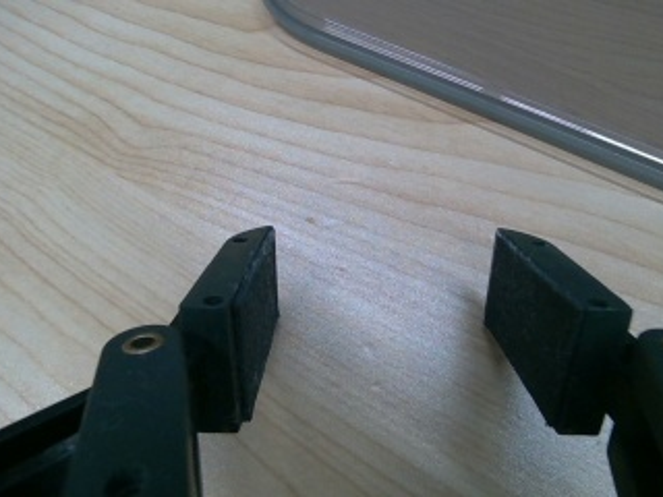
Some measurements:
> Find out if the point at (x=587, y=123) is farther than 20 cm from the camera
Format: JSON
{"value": false}
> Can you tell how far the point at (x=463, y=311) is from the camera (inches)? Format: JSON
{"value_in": 4.2}
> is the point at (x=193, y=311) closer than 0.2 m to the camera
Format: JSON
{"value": true}
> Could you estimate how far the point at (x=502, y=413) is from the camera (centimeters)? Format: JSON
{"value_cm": 9.5}
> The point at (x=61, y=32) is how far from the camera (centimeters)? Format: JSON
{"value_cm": 16.4}
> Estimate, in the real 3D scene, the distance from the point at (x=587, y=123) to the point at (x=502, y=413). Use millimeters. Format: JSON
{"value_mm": 93}
